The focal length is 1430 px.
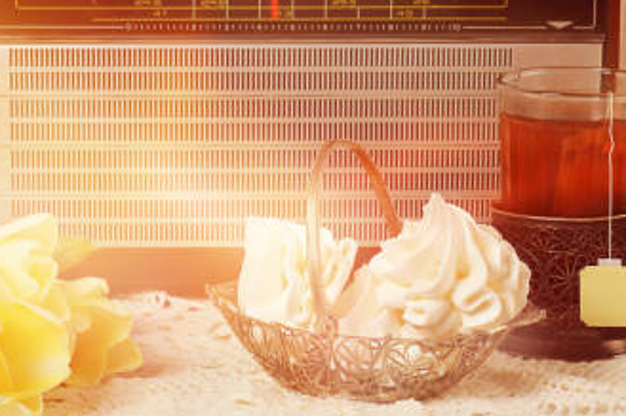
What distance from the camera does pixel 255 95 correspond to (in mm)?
1028

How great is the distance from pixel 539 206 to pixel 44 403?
342mm

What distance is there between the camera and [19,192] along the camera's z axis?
1.03m

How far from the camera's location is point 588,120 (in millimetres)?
920

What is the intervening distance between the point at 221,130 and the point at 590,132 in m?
0.27

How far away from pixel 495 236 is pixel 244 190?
25 centimetres

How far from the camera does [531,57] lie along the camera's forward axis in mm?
1029

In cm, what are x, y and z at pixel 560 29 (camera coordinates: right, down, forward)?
(18, -13, 103)

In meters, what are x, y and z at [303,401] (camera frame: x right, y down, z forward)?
(-0.01, 0.11, 0.83)

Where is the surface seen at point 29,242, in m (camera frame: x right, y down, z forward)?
(-0.16, 0.02, 0.82)

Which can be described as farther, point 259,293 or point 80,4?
point 80,4

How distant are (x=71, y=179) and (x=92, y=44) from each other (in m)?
0.10

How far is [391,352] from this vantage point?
81 centimetres

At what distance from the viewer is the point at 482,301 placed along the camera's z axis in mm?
819

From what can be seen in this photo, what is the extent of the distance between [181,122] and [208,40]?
6cm

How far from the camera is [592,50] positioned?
1.03 meters

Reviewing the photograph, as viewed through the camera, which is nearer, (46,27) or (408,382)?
(408,382)

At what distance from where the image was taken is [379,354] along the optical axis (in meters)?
0.80

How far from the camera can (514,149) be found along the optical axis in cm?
95

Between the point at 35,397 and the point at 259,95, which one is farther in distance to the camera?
the point at 259,95

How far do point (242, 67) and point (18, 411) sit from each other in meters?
0.34
